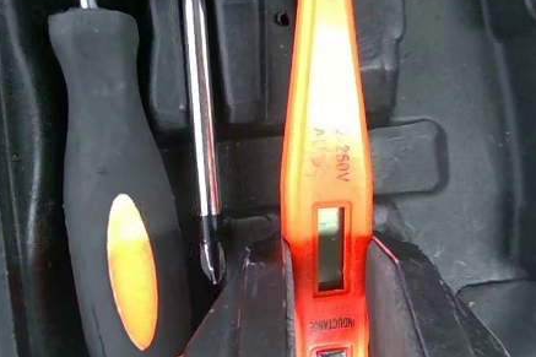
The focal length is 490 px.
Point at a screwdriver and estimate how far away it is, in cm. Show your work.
Position in the image: (120, 247)
Edge pixels: (63, 172), (160, 157)
Size in pixels = √((160 − 63)² + (172 − 157)²) = 98 px
True size ≈ 1.9 cm
Distance = focal length × true size ÷ size in pixels = 490 × 1.9 ÷ 98 = 9.5 cm
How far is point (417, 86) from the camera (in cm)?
12.1
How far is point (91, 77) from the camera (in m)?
0.096
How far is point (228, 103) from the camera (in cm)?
10.4
